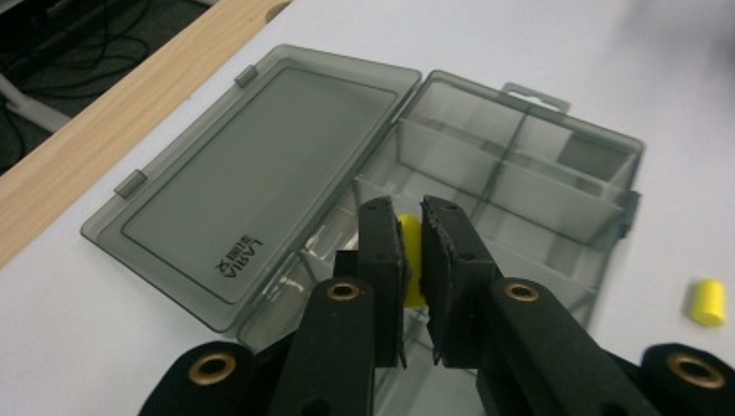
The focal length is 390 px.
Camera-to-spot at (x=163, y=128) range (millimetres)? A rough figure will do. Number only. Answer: 300
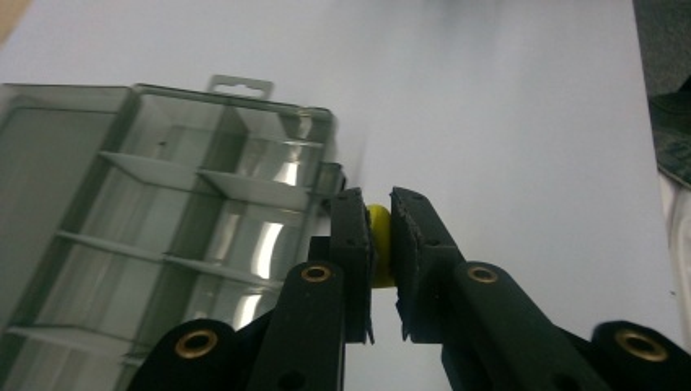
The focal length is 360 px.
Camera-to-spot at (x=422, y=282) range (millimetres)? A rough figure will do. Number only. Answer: 77
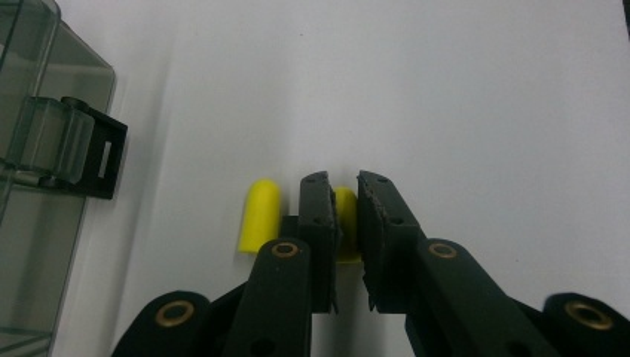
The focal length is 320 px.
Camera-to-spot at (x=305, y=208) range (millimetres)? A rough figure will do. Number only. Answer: 81
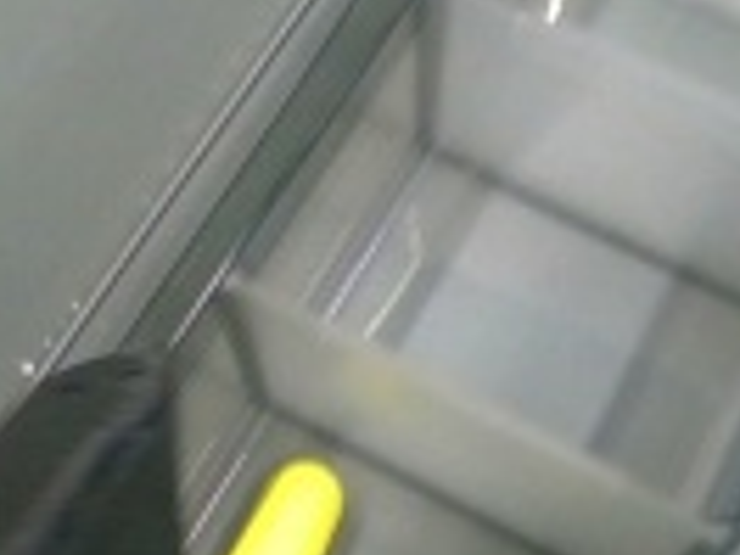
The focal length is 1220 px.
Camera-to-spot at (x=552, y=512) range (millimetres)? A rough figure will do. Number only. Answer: 152
